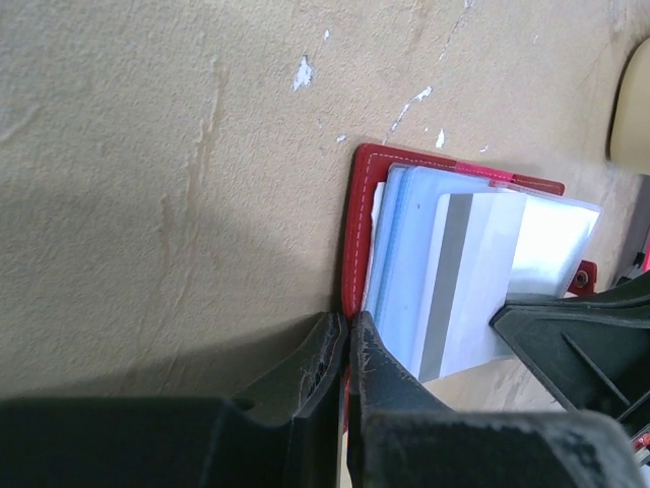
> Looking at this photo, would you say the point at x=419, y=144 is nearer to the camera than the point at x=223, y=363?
no
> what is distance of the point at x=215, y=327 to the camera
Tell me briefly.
Approximately 12.1 cm.
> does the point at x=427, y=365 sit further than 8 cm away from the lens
yes
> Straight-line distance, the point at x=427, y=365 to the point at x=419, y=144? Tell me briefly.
It comes to 9.2 cm.
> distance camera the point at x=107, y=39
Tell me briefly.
8.4 cm.
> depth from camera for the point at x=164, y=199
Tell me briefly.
Around 10.1 cm.
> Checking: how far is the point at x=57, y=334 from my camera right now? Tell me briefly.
Looks like 9.4 cm.
